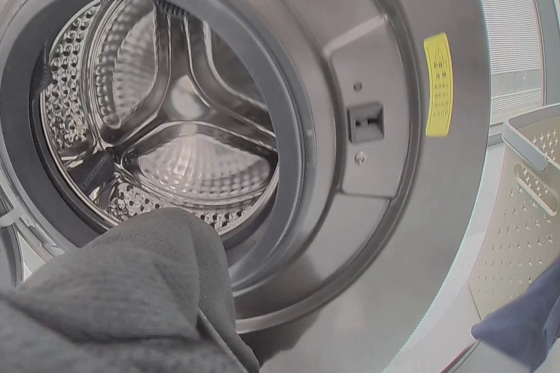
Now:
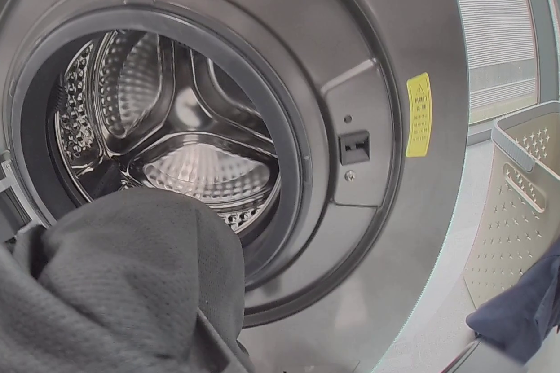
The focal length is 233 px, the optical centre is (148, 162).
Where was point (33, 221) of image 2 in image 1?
[14, 210]
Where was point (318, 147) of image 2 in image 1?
[323, 121]
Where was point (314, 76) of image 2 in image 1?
[317, 37]
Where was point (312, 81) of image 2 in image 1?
[314, 43]
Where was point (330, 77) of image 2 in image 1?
[335, 36]
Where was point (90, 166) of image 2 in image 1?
[82, 158]
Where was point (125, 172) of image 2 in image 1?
[119, 164]
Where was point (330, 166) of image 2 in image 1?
[338, 146]
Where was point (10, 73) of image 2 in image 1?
out of view
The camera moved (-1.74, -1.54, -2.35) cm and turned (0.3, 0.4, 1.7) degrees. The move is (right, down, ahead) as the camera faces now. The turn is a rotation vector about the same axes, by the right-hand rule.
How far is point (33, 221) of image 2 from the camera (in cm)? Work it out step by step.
In image 1: (14, 210)
Lens distortion: too large to triangulate
Estimated depth: about 32.9 cm
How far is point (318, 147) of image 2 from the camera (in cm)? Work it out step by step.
In image 1: (323, 121)
Lens distortion: too large to triangulate
Estimated depth: about 13.8 cm
